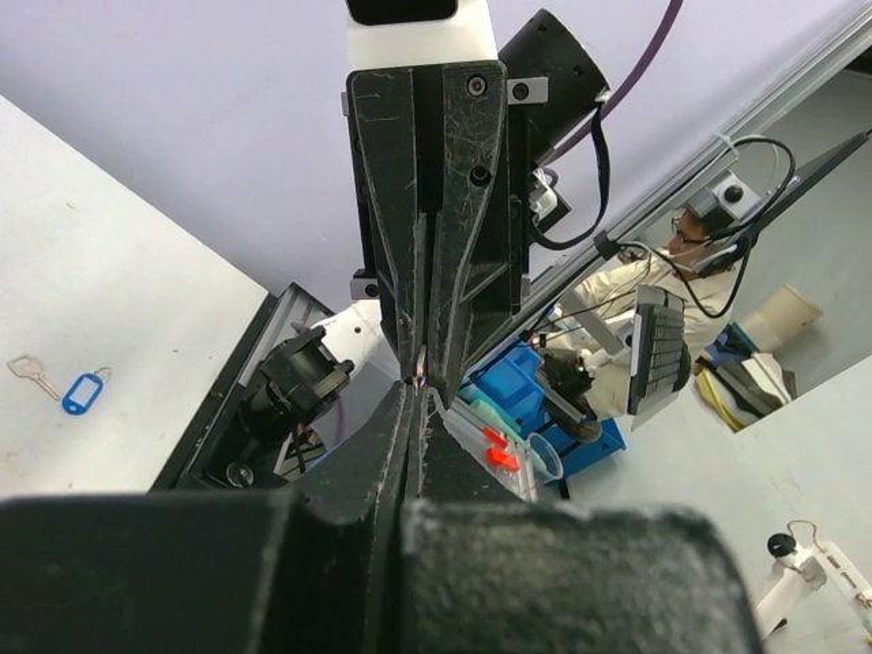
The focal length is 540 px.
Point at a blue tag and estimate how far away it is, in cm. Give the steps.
Position in the image: (89, 384)
Endpoints: (68, 413), (97, 375)
Apparent span = sqrt((97 - 68)**2 + (413 - 375)**2) = 48 px
Real span ~ 4.6 cm
Distance = focal length * real span / apparent span = 540 * 4.6 / 48 = 51.8 cm
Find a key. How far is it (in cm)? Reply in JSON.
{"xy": [25, 367], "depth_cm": 47.2}
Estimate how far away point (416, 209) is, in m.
0.184
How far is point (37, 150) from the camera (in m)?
0.648
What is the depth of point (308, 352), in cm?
54.2
